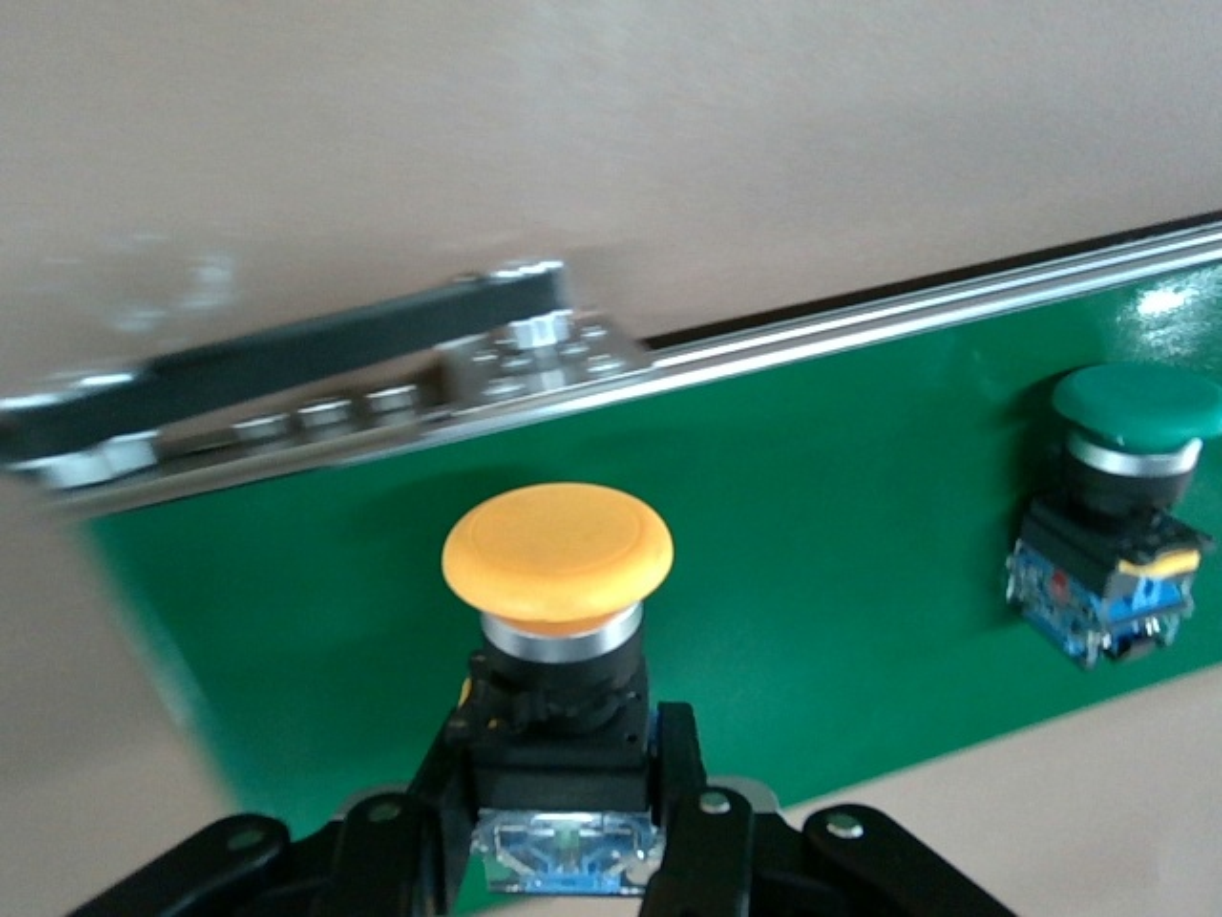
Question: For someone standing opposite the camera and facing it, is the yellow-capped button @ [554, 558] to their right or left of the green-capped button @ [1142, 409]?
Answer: Right

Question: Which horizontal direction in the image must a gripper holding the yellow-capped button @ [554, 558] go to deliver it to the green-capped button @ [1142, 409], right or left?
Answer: Right

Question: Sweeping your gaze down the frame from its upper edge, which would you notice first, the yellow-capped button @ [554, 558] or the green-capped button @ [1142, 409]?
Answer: The green-capped button

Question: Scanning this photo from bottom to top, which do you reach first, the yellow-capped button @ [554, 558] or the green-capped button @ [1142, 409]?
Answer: The yellow-capped button

